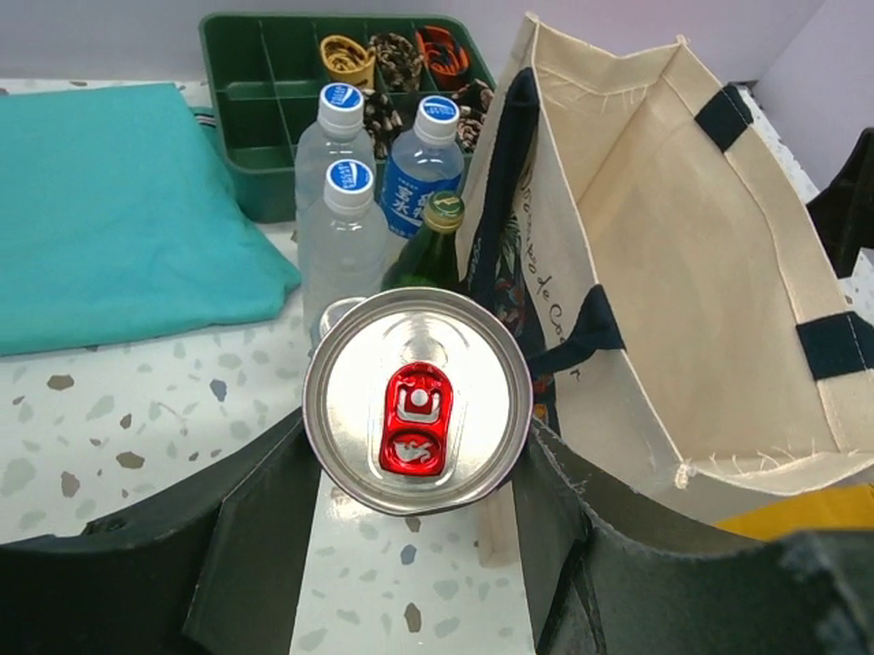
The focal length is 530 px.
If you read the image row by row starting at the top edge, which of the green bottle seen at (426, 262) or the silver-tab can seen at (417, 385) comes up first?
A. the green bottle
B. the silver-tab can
A.
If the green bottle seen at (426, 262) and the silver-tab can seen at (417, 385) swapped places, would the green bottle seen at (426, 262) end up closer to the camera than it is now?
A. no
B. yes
B.
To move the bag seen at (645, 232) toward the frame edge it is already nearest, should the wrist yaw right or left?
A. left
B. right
A.
